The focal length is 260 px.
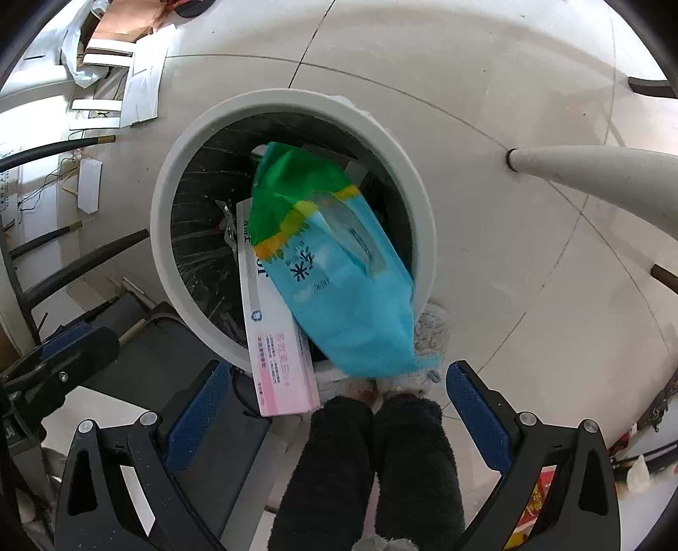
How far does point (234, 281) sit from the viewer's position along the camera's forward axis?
0.292 metres

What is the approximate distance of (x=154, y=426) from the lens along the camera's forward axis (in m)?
0.062

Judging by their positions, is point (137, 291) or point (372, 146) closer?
point (372, 146)

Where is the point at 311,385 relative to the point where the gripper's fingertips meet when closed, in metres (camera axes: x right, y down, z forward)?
(-0.026, 0.052, 0.090)

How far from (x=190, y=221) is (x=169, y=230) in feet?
0.090

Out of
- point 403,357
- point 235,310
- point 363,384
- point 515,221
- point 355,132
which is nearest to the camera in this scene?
point 355,132

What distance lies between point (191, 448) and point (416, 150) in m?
0.445

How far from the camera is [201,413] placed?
0.277 feet

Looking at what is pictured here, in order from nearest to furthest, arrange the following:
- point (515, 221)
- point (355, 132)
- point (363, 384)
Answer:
point (355, 132), point (515, 221), point (363, 384)

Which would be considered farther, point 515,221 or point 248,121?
point 515,221

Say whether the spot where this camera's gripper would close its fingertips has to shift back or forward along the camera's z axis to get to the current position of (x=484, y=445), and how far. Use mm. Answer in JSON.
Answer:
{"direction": "back", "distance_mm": 58}

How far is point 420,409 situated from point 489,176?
0.440 m

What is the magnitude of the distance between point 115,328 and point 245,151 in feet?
1.910

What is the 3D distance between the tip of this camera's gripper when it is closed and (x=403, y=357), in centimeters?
8.0

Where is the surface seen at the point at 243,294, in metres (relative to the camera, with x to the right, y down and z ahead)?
(-0.088, 0.008, 0.231)

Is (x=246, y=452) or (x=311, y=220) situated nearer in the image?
(x=311, y=220)

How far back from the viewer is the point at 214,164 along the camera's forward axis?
0.211 meters

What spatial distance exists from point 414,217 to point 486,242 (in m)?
0.335

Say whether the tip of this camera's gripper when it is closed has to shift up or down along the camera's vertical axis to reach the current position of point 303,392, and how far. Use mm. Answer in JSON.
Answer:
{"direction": "down", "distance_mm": 54}

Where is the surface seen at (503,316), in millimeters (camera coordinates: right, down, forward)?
(344, 65, 469)

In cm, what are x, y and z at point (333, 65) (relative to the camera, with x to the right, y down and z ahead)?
(-0.8, -36.2, 31.7)

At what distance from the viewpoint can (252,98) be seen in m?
0.136

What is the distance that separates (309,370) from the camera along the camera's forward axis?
0.226 meters

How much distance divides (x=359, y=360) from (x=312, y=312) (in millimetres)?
54

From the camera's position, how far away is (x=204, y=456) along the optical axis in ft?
1.383

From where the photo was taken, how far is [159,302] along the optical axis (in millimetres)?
577

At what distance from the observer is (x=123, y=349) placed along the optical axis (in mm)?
457
